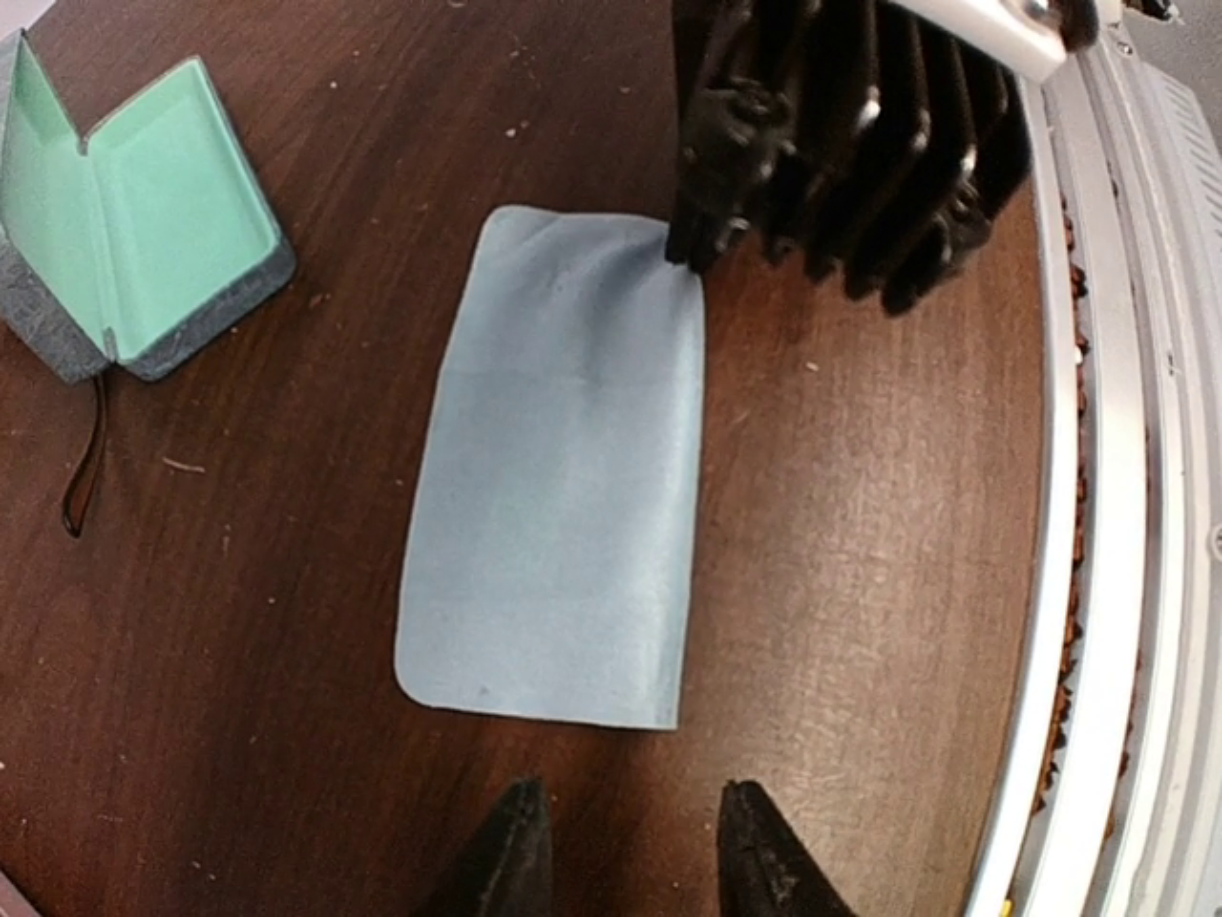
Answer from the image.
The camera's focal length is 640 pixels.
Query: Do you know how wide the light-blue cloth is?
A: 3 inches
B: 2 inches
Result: A
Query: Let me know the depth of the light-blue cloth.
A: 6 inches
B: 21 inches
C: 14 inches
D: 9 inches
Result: A
